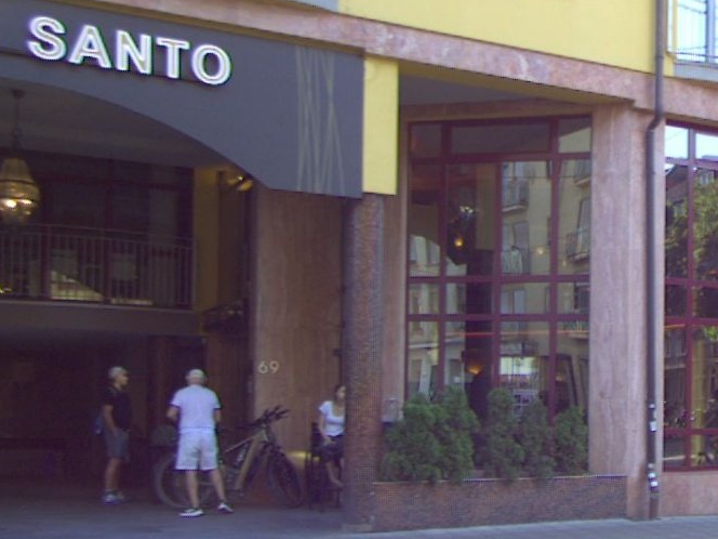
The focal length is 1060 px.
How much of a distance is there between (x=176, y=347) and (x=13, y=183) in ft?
26.2

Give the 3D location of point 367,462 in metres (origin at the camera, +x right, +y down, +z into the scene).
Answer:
(0.10, 2.00, 11.54)

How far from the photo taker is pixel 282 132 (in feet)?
37.7

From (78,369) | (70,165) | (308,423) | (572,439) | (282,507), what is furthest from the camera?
(78,369)

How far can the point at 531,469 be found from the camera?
12087 millimetres

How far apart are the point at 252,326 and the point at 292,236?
1327 millimetres

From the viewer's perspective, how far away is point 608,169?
12.9 m

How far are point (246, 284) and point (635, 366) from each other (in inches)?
219

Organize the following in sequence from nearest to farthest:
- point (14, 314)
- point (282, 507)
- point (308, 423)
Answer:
1. point (282, 507)
2. point (308, 423)
3. point (14, 314)

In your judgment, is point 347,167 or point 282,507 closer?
point 347,167

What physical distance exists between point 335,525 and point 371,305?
2.29m

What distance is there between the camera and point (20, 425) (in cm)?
3038

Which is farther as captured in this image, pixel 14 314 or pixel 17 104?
pixel 14 314

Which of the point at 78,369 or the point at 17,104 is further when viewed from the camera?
the point at 78,369

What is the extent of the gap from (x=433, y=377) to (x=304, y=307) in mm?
2445

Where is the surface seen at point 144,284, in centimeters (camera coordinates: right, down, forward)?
(-329, 28, 1802)

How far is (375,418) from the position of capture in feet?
39.9

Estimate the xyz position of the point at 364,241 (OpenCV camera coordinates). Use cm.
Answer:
(10, -27, 1174)

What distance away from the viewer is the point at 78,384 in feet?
91.7

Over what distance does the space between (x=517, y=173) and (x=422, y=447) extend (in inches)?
316

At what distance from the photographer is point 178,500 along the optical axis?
13598 mm

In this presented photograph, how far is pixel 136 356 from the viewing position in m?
20.8

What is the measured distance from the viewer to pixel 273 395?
1505 centimetres
